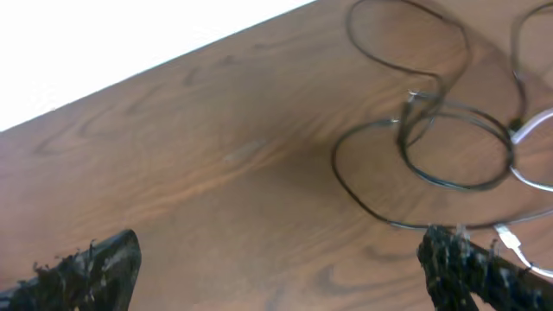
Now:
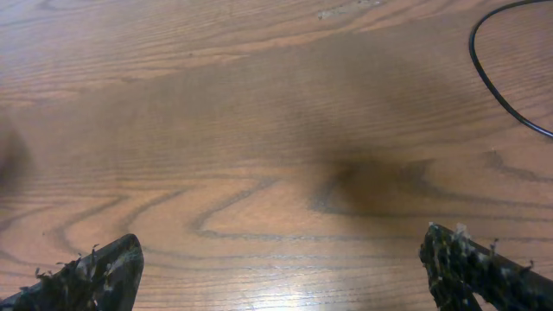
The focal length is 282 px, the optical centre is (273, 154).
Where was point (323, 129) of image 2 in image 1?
[250, 259]
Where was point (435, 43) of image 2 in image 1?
[312, 168]
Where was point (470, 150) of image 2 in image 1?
[354, 248]
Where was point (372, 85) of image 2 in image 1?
[277, 212]
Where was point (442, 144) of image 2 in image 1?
[336, 249]
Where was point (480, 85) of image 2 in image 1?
[348, 196]
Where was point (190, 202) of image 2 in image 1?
out of view
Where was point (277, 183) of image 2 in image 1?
out of view
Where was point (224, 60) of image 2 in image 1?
[153, 215]
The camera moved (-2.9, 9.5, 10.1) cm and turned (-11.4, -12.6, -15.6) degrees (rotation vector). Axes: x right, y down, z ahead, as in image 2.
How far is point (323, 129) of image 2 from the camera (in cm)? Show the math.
In image 1: (250, 259)
Lens distortion: small
Corrected for the turn = (250, 259) rotated by (11.4, 12.6, 15.6) degrees = (293, 198)
Disparity in y = 198 - 129 = 69 px
Pixels from centre = 198 - 154 = 44 px
Depth = (focal length * move down - pixels from centre * move ahead) / disparity = (282 * 9.5 - 44 * 10.1) / 69 = (2679 - 444.4) / 69 = 2234.6 / 69 = 32.4 cm
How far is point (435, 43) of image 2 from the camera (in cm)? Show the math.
In image 1: (312, 168)
Lens distortion: small
Corrected for the turn = (312, 168) rotated by (11.4, 12.6, 15.6) degrees = (380, 131)
Disparity in y = 131 - 43 = 88 px
Pixels from centre = 131 - 154 = -23 px
Depth = (focal length * move down - pixels from centre * move ahead) / disparity = (282 * 9.5 - (-23) * 10.1) / 88 = (2679 - (-232.3)) / 88 = 2911.3 / 88 = 33.1 cm
